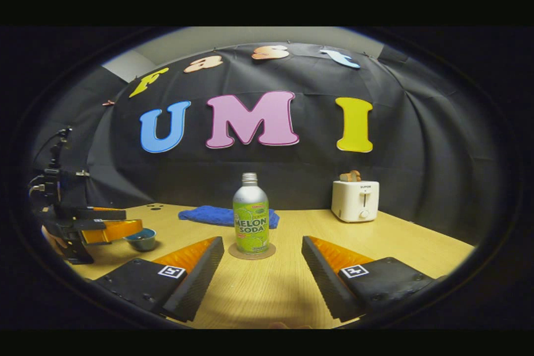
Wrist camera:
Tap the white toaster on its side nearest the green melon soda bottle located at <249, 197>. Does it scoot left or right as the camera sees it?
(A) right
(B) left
A
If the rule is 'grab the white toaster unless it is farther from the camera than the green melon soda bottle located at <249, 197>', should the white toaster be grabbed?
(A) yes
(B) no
B
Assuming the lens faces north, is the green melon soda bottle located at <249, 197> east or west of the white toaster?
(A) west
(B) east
A
